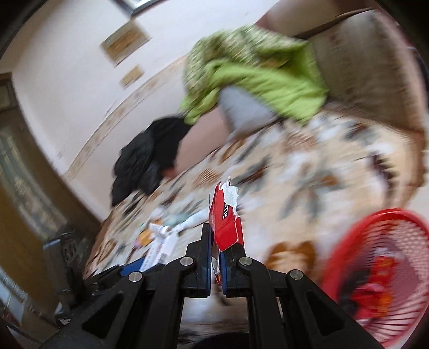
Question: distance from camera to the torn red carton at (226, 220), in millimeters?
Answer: Looks like 105 mm.

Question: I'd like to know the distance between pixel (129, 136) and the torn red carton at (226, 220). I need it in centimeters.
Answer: Straight line: 118.8 cm.

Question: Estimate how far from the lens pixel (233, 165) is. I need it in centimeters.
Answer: It's about 54.3 cm away.

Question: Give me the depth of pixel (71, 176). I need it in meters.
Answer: About 1.098 m.

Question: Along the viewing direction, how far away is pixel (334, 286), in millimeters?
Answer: Maybe 143 mm.

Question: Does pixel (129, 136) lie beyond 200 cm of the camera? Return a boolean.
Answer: false

